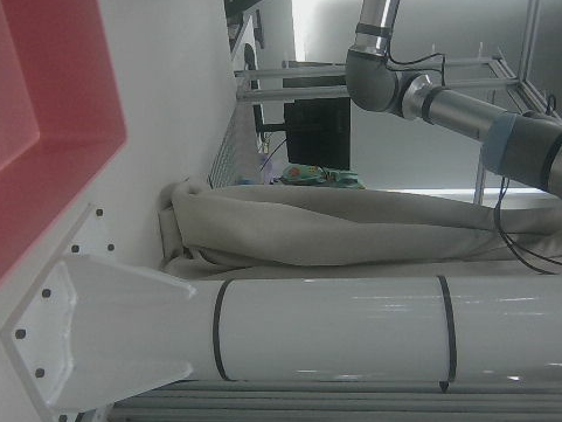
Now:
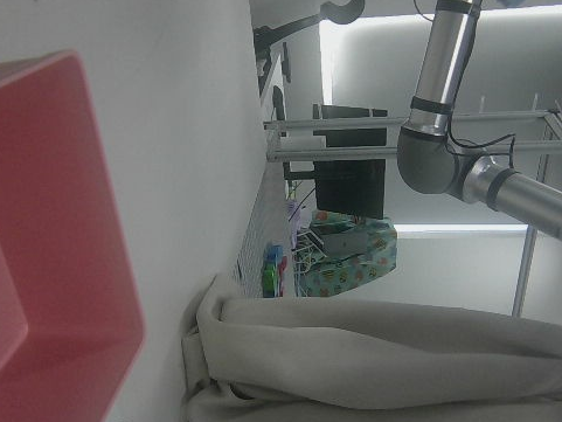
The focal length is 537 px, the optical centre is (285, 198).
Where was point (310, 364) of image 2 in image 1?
[265, 229]
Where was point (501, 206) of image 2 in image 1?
[434, 118]
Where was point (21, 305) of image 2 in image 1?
[35, 114]
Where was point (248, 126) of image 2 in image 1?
[217, 62]
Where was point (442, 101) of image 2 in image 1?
[381, 25]
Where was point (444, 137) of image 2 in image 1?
[384, 57]
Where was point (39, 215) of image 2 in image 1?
[48, 36]
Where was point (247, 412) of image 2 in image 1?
[215, 273]
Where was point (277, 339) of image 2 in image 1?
[238, 209]
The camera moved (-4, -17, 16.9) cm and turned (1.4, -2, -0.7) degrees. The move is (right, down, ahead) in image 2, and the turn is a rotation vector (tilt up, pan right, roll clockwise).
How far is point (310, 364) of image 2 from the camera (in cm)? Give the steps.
Same point in image 1: (265, 229)
Lens distortion: small
With the camera's turn undone = (265, 229) rotated by (-1.4, 2, 0.7) degrees = (283, 242)
Shift in y = 242 - 364 = -122 px
Pixels from centre = 242 - 198 = 44 px
Depth = (focal length * move down - pixels from centre * move ahead) / shift = (537 * (-17) - 44 * 16.9) / (-122) = (-9129 - 743.6) / (-122) = -9872.6 / (-122) = 80.9 cm
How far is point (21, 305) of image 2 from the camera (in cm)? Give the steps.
Same point in image 1: (35, 114)
Lens distortion: small
With the camera's turn undone = (35, 114) rotated by (-1.4, 2, 0.7) degrees = (59, 126)
Shift in y = 126 - 305 = -179 px
Pixels from centre = 126 - 198 = -72 px
Depth = (focal length * move down - pixels from centre * move ahead) / shift = (537 * (-17) - (-72) * 16.9) / (-179) = (-9129 - (-1216.8)) / (-179) = -7912.2 / (-179) = 44.2 cm
